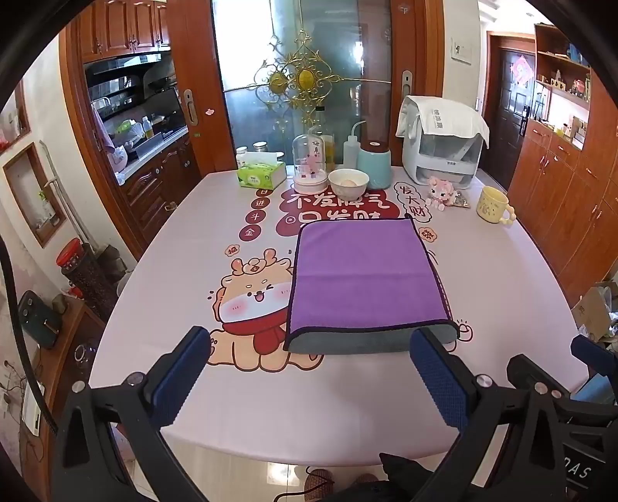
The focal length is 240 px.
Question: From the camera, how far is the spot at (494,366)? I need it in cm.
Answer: roughly 29.0 centimeters

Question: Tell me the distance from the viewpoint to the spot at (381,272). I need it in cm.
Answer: roughly 45.6 centimeters

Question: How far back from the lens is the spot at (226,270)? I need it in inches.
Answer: roughly 19.3 inches

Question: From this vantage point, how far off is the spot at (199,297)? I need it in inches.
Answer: roughly 17.4 inches

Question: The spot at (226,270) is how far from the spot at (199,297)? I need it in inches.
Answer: roughly 3.3 inches

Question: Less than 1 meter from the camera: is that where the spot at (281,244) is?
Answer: yes

